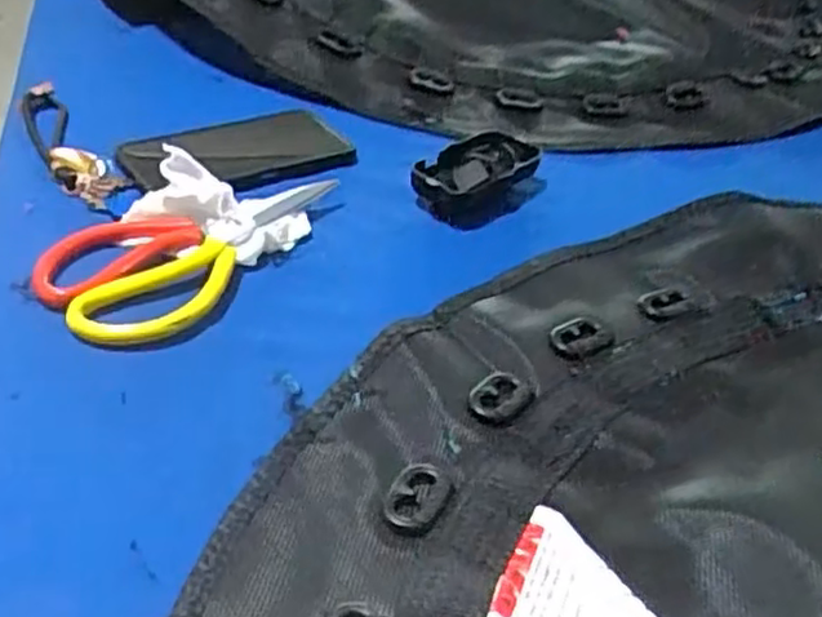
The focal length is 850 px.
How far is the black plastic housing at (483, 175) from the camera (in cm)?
61.0
